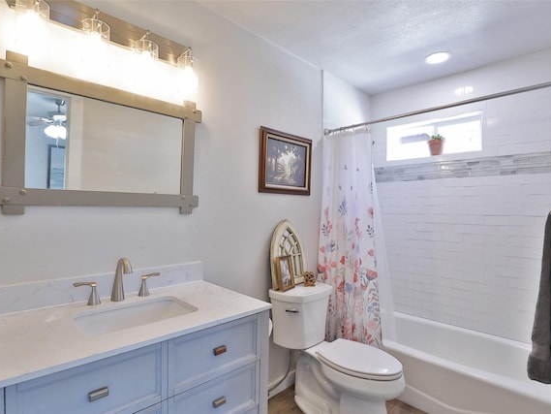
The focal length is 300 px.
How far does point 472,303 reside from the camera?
2428 mm

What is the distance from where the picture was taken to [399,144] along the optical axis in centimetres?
296

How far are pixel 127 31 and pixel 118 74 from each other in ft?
0.67

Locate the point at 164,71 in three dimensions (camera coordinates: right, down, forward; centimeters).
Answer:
(-58, -70, 155)

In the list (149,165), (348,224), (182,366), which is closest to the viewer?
(182,366)

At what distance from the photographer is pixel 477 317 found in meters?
2.40

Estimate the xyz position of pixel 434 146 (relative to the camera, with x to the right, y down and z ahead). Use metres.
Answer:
(1.37, -0.52, 2.62)

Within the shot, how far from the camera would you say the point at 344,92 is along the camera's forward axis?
8.95 ft

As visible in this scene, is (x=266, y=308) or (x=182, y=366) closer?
(x=182, y=366)

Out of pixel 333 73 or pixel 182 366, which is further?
pixel 333 73

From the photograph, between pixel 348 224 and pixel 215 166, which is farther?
pixel 348 224

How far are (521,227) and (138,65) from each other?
2.69 m

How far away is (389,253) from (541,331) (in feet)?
5.93

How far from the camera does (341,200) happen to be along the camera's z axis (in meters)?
2.36

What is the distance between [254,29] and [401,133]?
1.75 metres

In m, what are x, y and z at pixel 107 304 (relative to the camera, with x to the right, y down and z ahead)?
(-0.71, 0.41, 1.26)

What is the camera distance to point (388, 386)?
5.17ft

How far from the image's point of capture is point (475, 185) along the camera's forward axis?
7.95 feet

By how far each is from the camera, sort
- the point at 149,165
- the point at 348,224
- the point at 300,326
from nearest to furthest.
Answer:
the point at 149,165 < the point at 300,326 < the point at 348,224

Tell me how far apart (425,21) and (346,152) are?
938 millimetres

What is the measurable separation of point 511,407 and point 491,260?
1036 millimetres

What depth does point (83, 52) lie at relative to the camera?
1.28 meters

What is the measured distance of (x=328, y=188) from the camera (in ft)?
8.02
